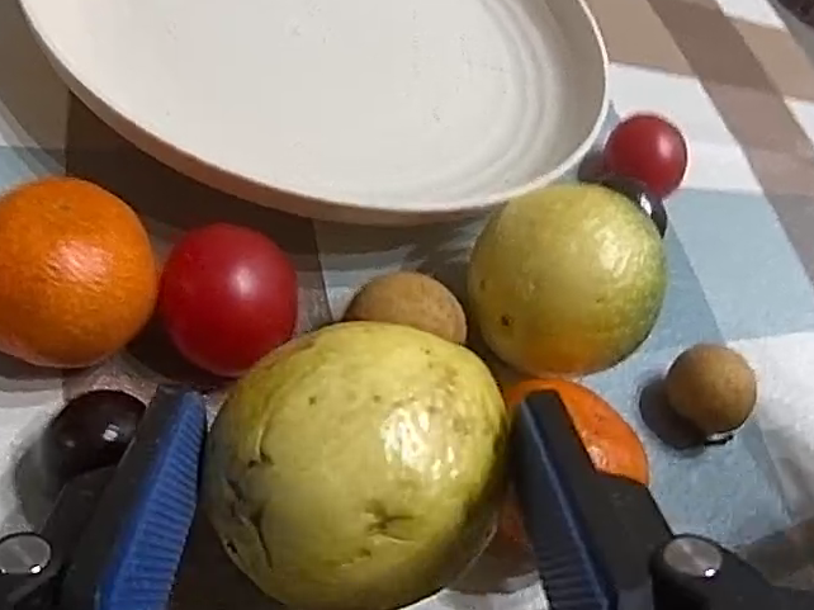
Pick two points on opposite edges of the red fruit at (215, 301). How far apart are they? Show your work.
True size ~ 2.9 cm
Edge pixels: (169, 335), (282, 254)
Size in the image = sqrt((282 - 169)**2 + (335 - 254)**2) = 139 px
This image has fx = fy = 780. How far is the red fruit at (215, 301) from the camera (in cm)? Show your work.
Depth = focal length * true size / size in the image = 780 * 2.9 / 139 = 16.3 cm
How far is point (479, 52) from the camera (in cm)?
27.5
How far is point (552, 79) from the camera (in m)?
0.268
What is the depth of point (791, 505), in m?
0.198
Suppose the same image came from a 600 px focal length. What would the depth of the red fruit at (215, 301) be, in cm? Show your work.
Depth = focal length * true size / size in the image = 600 * 2.9 / 139 = 12.5 cm
